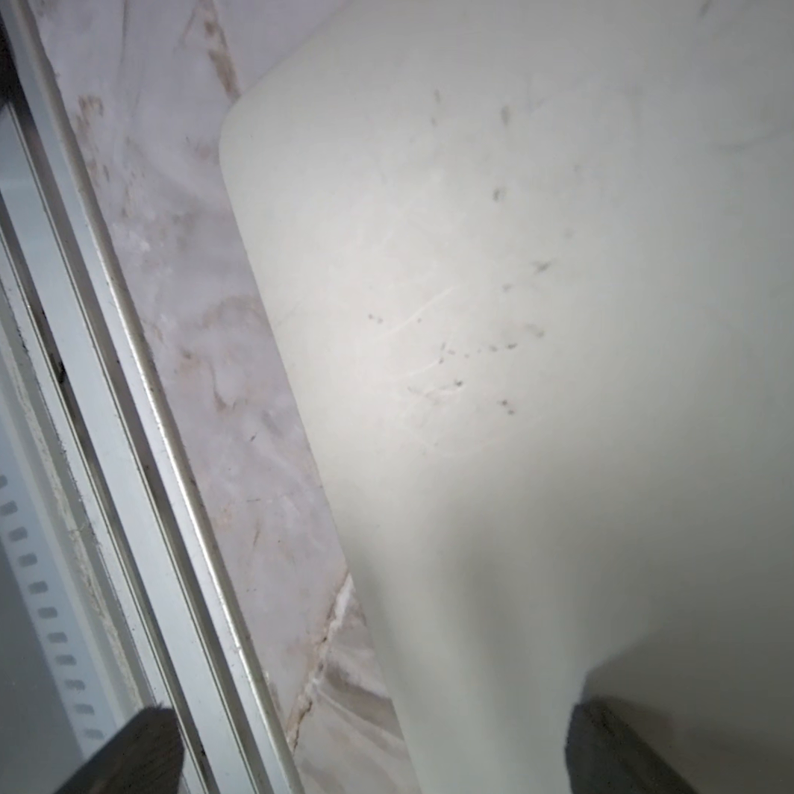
wrist-cam end effector alignment to the lid @ (x=599, y=309): 0.04 m to the right; 0.07 m up
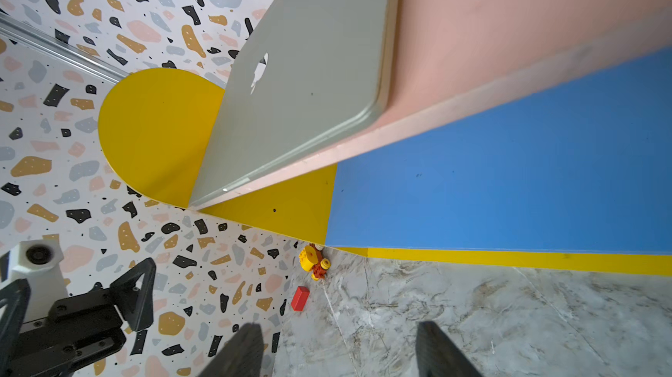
wrist-cam end effector alignment to the laptop @ (x=303, y=89): 0.02 m to the left; 0.07 m up
